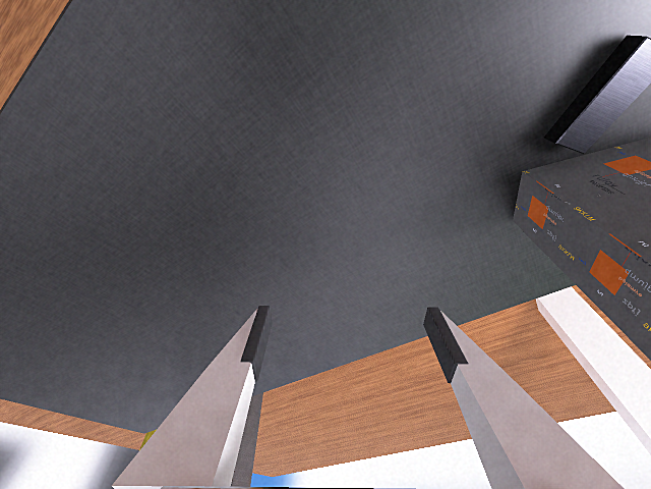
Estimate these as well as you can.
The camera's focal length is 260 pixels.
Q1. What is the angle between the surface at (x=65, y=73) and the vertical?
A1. 90 degrees

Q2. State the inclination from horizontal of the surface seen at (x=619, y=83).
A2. 0 degrees

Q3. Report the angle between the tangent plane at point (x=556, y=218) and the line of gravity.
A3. 0 degrees

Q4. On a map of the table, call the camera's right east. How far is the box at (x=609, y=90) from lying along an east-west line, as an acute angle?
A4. 73 degrees

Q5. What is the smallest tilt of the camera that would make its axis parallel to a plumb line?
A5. 40 degrees

